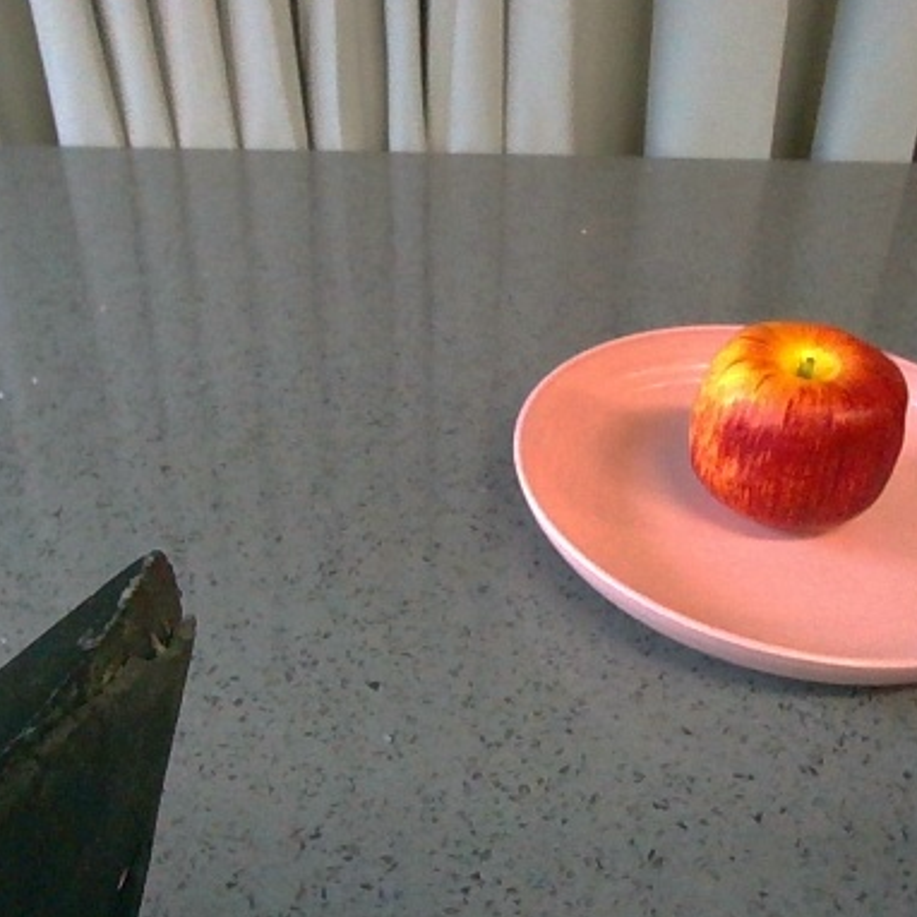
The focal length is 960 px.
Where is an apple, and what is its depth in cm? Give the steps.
Position in the image: (798, 423)
Endpoints: (703, 378), (892, 472)
Size in pixels = sqrt((892 - 703)^2 + (472 - 378)^2) = 211 px
Real size: about 6.8 cm
Depth = focal length * real size / size in pixels = 960 * 6.8 / 211 = 30.9 cm
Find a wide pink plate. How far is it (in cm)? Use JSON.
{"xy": [872, 601], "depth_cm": 31.1}
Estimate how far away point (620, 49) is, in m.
0.71
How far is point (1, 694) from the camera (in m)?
0.07
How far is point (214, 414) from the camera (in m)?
0.41
